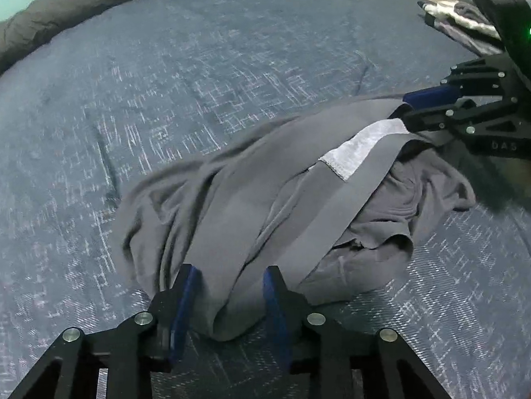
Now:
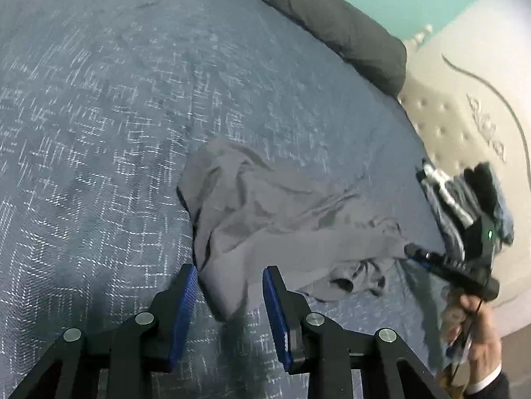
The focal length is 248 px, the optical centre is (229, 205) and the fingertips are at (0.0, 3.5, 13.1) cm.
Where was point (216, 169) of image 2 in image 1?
[137, 226]
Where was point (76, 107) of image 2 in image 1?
[24, 254]
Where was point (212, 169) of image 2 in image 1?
[131, 231]
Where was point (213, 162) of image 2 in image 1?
[133, 220]
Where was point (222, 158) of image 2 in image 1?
[140, 208]
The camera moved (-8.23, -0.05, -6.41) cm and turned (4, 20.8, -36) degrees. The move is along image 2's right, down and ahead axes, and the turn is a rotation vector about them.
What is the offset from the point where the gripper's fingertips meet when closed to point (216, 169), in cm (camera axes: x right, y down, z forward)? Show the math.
In image 1: (137, 226)
Lens distortion: small
With the camera's turn undone = (137, 226) rotated by (-4, -20.8, 36) degrees = (20, 145)
Parallax in x = 20 - 216 = -196 px
Pixels from centre = 20 - 229 = -209 px
Depth = (focal length * move right - pixels from centre * move ahead) / parallax = (248 * (-8.23) - (-209) * (-6.41)) / (-196) = (-2041.04 - 1339.69) / (-196) = -3380.73 / (-196) = 17.2 cm
Right of the camera = (x - centre x) * depth / focal length = (216 - 229) * 17.2 / 248 = -0.9 cm
Down from the camera = (y - centre y) * depth / focal length = (169 - 205) * 17.2 / 248 = -2.5 cm
From the fingertips = (right, down, depth) - fingertips = (-0.9, -2.5, 17.2) - (0.0, 3.5, 13.1) = (-0.9, -6.0, 4.1) cm
Between the fingers? no
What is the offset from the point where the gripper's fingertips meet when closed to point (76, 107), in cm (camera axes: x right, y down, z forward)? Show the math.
In image 1: (24, 254)
Lens distortion: too large to triangulate
Estimated depth ≈ 13.9 cm
Right of the camera ≈ -10.7 cm
Down from the camera ≈ -6.9 cm
From the fingertips = (right, down, depth) - fingertips = (-10.7, -6.9, 13.9) - (0.0, 3.5, 13.1) = (-10.7, -10.4, 0.8) cm
Between the fingers? no
